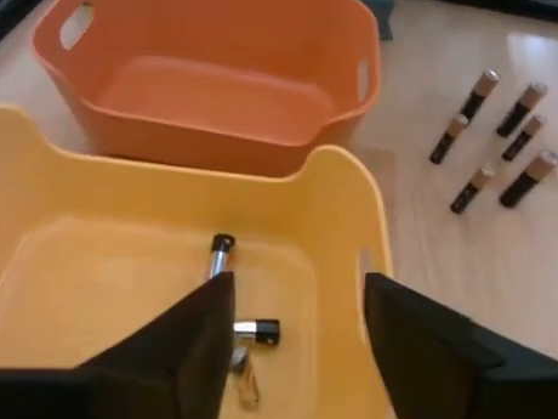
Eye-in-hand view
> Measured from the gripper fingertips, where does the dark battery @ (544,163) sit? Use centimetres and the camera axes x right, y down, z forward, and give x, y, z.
(16.9, -5.6, 14.7)
